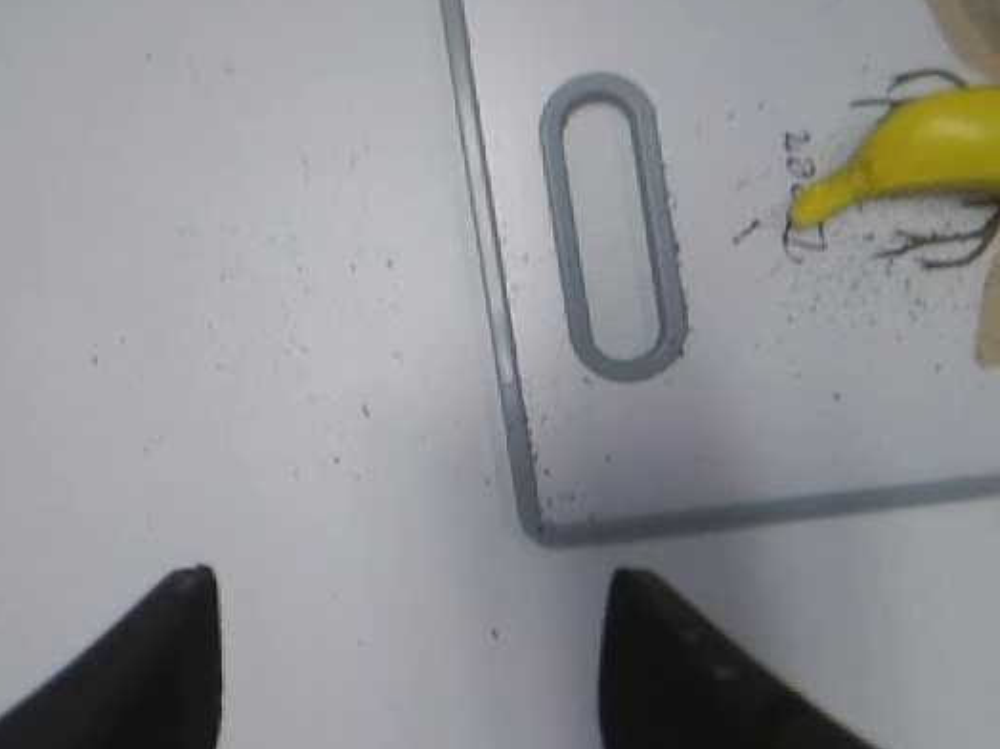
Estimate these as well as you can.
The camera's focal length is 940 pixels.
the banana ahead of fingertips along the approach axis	20.1 centimeters
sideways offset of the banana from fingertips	Right by 16.4 centimeters
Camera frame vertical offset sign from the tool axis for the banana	Up
